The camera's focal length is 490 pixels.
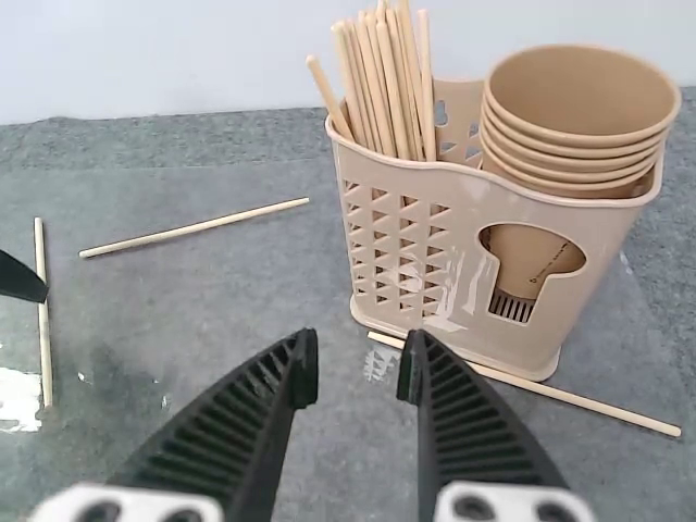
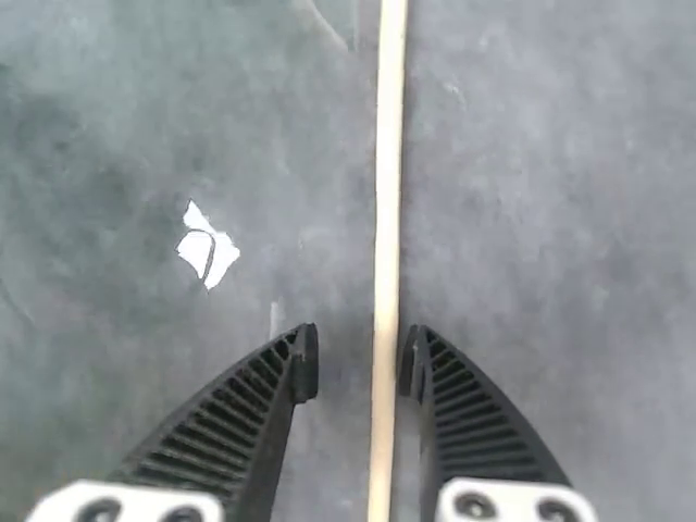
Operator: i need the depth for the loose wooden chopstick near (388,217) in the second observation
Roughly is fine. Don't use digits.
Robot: Fourteen centimetres.
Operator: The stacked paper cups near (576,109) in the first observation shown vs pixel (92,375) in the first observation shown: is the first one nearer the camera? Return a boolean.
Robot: True
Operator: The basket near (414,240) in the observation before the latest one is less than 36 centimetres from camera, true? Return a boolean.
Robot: True
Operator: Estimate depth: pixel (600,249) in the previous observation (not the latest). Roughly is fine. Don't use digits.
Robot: Twenty-one centimetres.
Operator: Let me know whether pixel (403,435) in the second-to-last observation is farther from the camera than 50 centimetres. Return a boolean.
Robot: False
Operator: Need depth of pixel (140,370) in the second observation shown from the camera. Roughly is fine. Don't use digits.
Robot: Fifteen centimetres.
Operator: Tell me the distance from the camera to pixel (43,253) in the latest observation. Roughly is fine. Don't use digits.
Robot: Fifteen centimetres.
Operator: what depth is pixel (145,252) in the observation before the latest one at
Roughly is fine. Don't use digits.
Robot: Forty centimetres.
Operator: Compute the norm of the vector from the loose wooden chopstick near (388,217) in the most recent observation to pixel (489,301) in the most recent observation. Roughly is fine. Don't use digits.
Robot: Four centimetres.
